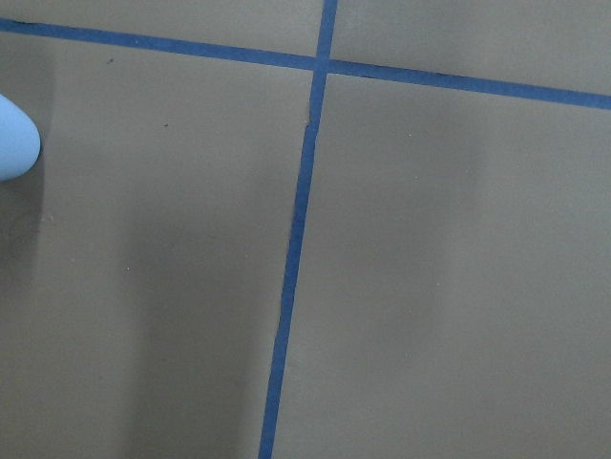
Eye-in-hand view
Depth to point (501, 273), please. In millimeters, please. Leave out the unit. 330
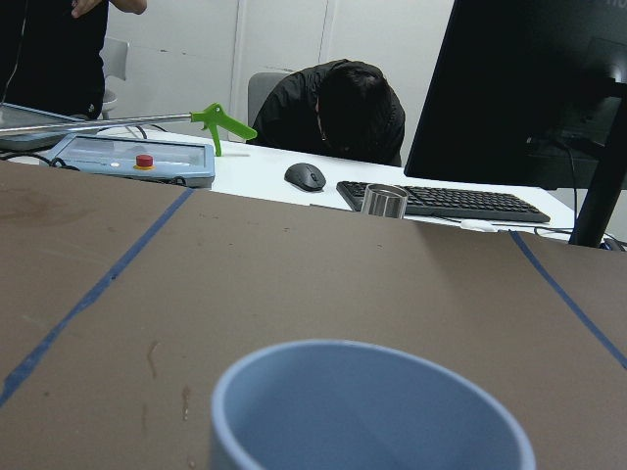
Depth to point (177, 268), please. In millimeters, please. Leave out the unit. 377
